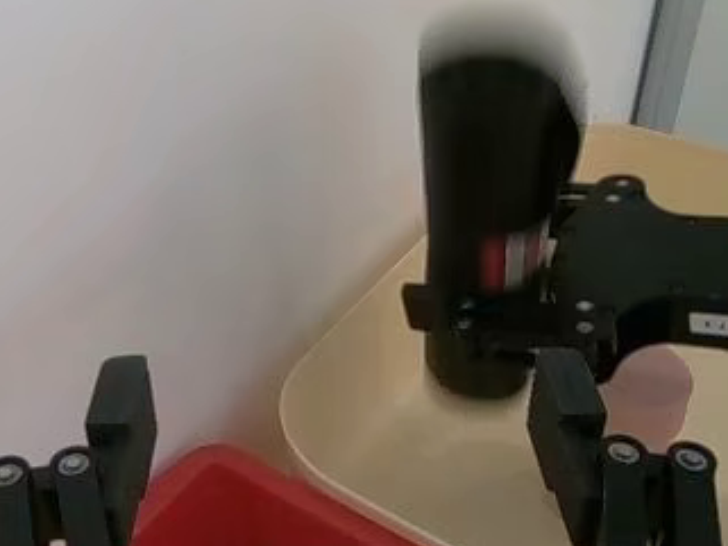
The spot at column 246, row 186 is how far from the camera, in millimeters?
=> Around 327 mm
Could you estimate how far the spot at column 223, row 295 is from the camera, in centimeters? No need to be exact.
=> Around 34 cm
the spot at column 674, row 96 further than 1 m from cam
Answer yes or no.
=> No
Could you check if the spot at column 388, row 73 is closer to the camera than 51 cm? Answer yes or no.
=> Yes
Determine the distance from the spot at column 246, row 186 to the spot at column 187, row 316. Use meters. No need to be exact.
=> Around 0.05 m
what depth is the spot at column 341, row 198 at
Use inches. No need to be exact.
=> Around 16 in
